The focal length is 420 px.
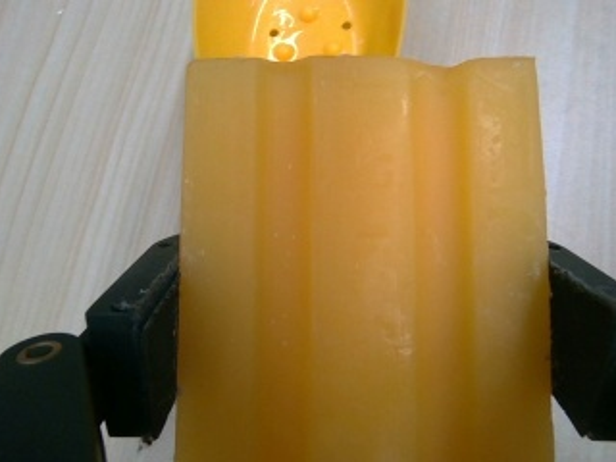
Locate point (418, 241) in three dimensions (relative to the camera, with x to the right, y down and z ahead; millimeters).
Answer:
(20, 2, 75)

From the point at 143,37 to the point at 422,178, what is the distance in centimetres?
20.0

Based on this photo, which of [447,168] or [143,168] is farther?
[143,168]

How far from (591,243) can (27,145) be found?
0.273 m

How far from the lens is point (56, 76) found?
22.1cm

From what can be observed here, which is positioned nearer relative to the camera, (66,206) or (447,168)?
(447,168)

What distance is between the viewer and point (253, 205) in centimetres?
7.7

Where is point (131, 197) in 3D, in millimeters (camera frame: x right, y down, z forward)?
(-85, -16, 204)

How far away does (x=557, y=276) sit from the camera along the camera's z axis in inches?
2.98

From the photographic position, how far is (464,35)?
19.8 cm

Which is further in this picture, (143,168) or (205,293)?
(143,168)

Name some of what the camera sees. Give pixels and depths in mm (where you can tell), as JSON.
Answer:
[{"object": "orange block", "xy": [360, 260], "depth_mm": 74}, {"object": "bowl", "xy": [299, 29]}]

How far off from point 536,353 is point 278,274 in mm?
49

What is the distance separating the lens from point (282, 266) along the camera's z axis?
76 millimetres

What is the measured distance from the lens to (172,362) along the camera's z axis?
77 millimetres

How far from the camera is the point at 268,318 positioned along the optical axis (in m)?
0.075

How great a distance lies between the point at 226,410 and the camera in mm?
75

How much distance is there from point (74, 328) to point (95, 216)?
0.054 metres
